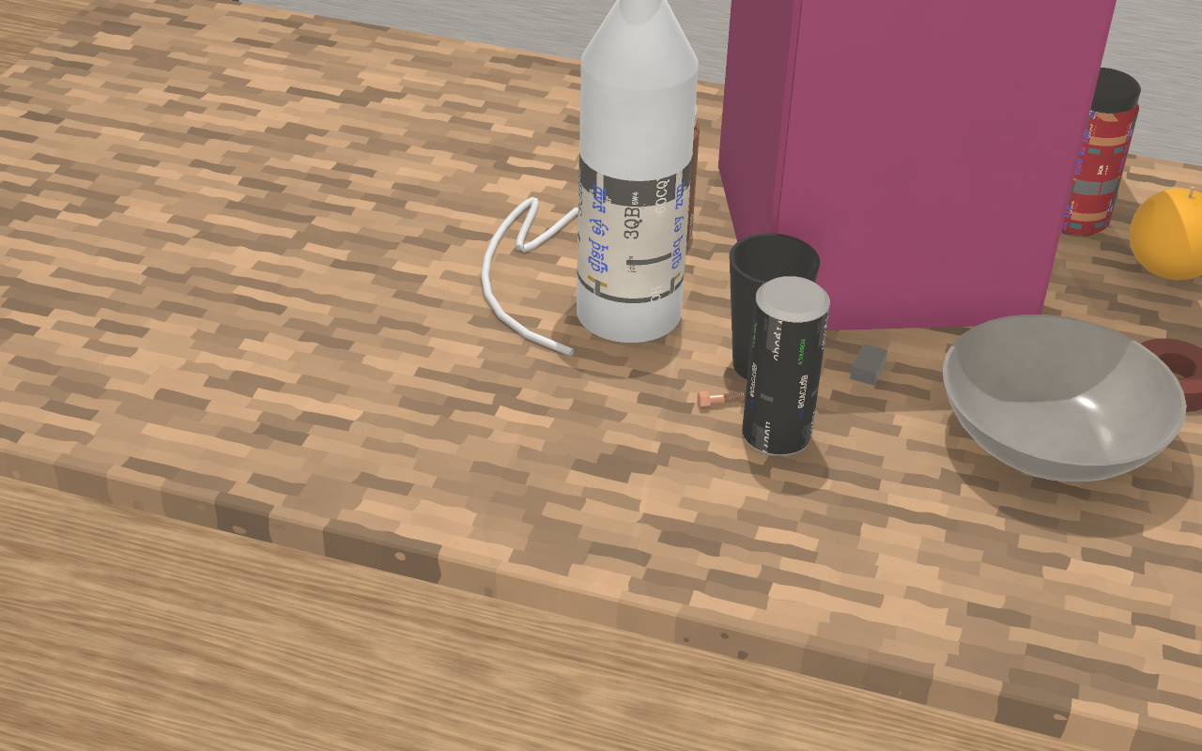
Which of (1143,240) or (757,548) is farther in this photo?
(1143,240)

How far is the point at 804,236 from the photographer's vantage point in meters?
1.303

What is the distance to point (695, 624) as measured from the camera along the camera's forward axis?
1113 millimetres

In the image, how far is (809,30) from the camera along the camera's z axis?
1.189m

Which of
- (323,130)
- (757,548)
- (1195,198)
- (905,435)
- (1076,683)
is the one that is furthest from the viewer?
(323,130)

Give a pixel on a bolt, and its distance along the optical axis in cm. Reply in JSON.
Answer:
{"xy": [717, 398], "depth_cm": 127.8}

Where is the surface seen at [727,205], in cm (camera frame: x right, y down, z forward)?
(11.6, -15.6, 150.9)

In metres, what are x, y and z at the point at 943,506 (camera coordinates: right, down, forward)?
(0.250, 0.096, 1.202)

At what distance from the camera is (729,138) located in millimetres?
1490

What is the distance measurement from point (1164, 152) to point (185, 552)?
57.36 inches

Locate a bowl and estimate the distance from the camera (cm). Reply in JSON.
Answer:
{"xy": [1062, 396], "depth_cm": 129.5}

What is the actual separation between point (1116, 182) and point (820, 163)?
34.2cm

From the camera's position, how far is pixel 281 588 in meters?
2.366

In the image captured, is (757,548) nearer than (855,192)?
Yes

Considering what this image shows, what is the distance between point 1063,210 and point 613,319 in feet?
1.210

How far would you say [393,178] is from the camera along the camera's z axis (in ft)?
5.021

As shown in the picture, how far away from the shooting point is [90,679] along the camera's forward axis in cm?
222.7

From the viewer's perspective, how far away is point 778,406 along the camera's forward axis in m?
1.206

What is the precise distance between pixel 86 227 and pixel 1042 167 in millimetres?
817
